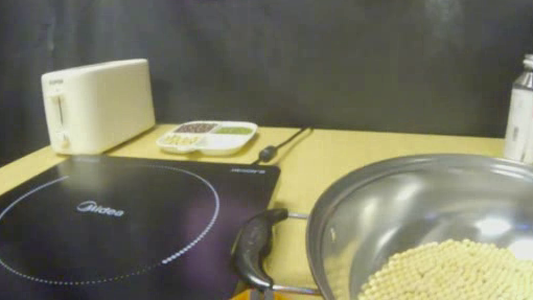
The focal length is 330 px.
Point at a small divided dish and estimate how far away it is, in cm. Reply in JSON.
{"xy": [207, 136], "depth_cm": 56.0}
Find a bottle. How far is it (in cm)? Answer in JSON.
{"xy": [524, 110], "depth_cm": 39.4}
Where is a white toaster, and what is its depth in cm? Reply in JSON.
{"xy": [97, 107], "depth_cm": 47.3}
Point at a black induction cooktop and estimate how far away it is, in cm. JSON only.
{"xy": [88, 244], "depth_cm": 20.4}
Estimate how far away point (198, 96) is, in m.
0.686
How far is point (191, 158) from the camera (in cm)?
49.8
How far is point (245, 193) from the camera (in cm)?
28.6
